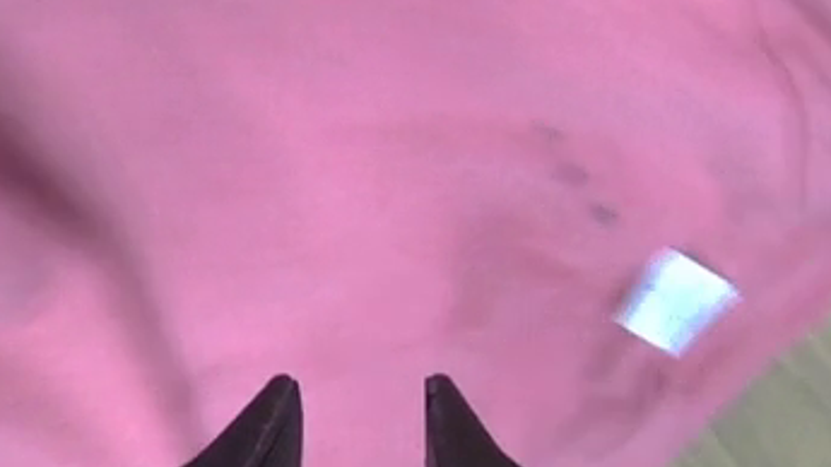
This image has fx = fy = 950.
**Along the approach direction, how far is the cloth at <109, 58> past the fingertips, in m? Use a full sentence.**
Along the gripper's pointing direction, the cloth at <109, 58> lies ahead of the fingertips by 0.082 meters.

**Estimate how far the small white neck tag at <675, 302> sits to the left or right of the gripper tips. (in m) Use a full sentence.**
The left/right gap between the gripper fingers and the small white neck tag at <675, 302> measures 0.084 meters to the right.

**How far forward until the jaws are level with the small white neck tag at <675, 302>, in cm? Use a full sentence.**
The forward offset of the small white neck tag at <675, 302> from the gripper's fingertips along the gripper's pointing direction is 8.2 centimeters.

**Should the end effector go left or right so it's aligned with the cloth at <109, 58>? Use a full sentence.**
In this image, the cloth at <109, 58> sits on the gripper's left.

